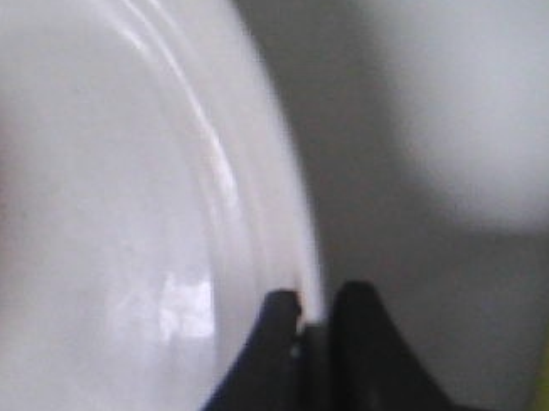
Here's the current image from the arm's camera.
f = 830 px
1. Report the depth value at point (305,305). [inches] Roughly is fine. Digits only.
4
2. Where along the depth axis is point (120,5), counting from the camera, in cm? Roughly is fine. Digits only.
15
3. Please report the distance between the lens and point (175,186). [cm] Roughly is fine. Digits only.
15
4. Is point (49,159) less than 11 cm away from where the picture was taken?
No
